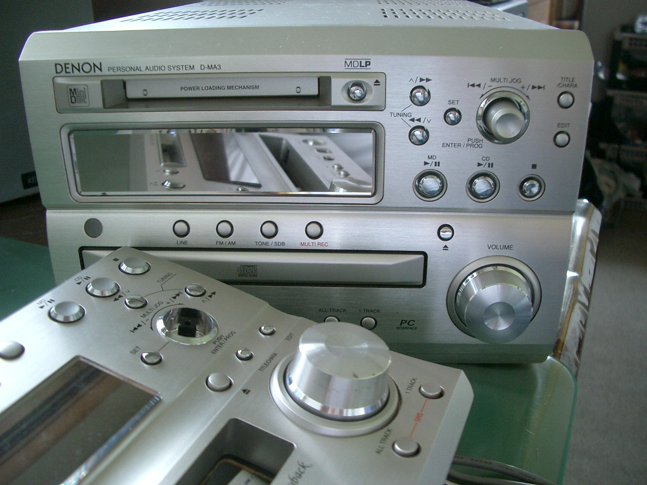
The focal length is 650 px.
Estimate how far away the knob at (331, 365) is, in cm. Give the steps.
Opposite edges: (285, 372), (388, 372)
Physical size ≈ 3.0 cm
Size in pixels = 388 - 285 = 103 px
Depth = focal length × physical size / size in pixels = 650 × 3.0 / 103 = 18.9 cm
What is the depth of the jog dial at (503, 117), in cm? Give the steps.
Opposite edges: (503, 90), (503, 143)
Physical size ≈ 1.9 cm
Size in pixels = 143 - 90 = 53 px
Depth = focal length × physical size / size in pixels = 650 × 1.9 / 53 = 23.3 cm
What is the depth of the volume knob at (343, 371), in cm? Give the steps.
Opposite edges: (285, 370), (388, 370)
Physical size ≈ 3.0 cm
Size in pixels = 388 - 285 = 103 px
Depth = focal length × physical size / size in pixels = 650 × 3.0 / 103 = 18.9 cm
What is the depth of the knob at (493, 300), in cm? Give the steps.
Opposite edges: (454, 304), (532, 304)
Physical size ≈ 3.0 cm
Size in pixels = 532 - 454 = 78 px
Depth = focal length × physical size / size in pixels = 650 × 3.0 / 78 = 25.0 cm
